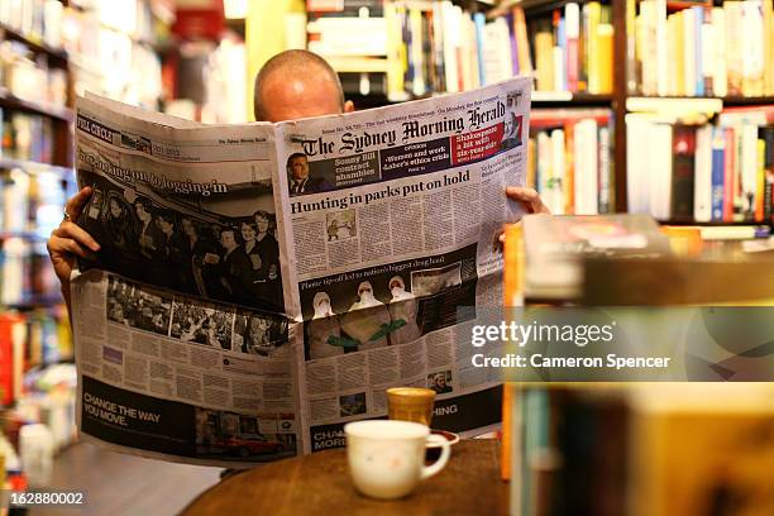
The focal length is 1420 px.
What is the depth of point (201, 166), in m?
2.012
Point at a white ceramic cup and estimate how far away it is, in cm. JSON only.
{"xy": [391, 457], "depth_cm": 158.5}
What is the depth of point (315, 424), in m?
2.063
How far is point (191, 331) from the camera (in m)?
2.059
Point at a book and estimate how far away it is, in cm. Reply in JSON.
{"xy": [581, 244], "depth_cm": 154.2}
